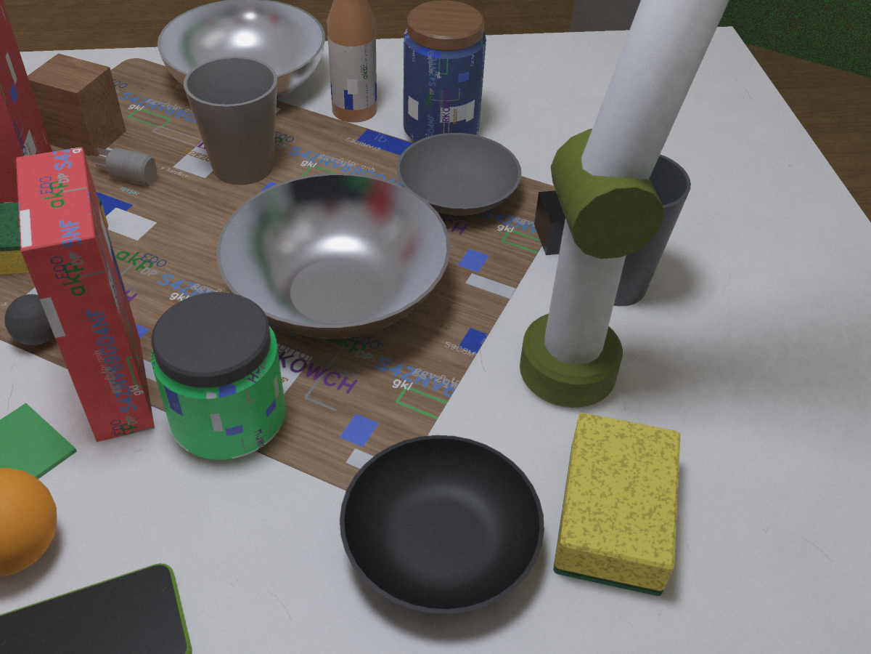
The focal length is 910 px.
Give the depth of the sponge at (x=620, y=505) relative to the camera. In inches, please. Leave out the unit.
23.3
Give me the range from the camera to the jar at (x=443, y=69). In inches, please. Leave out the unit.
33.3
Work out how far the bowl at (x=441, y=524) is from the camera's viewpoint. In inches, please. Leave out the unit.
24.2
